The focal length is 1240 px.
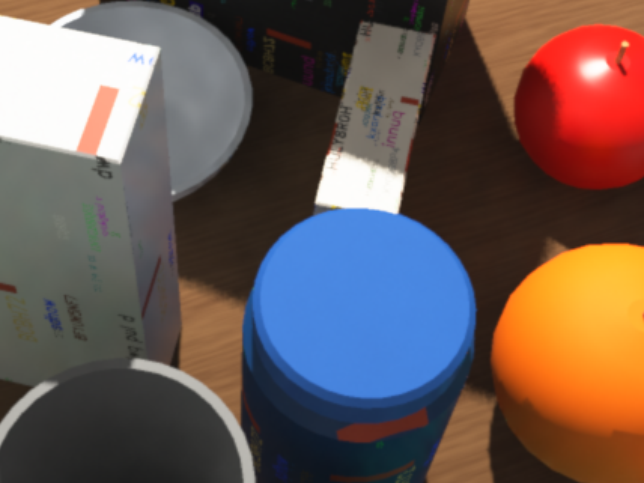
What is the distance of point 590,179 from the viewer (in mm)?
481

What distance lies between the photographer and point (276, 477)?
1.271 feet

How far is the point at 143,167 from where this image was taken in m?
0.334

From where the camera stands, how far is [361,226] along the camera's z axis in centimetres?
34.7

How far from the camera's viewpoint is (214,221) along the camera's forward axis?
0.492 metres

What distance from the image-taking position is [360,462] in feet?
1.155

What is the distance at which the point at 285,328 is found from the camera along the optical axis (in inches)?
13.01

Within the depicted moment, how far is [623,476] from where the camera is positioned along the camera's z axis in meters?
0.407
